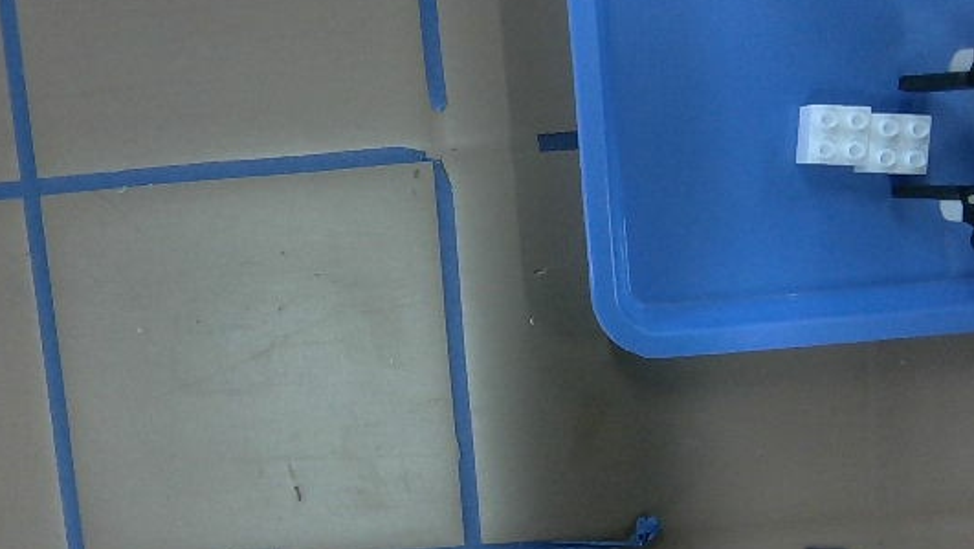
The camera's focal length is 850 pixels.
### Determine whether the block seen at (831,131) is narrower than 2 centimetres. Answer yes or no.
No

